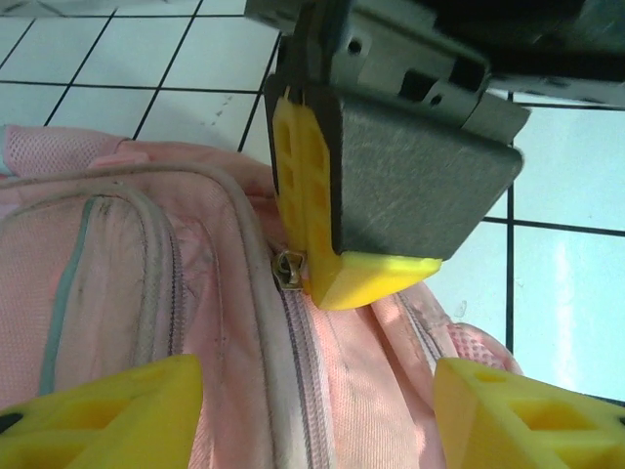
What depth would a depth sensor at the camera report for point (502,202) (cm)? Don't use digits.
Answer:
twenty-five centimetres
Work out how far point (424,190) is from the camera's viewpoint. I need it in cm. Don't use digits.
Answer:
nine centimetres
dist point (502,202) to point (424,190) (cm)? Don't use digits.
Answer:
nineteen centimetres
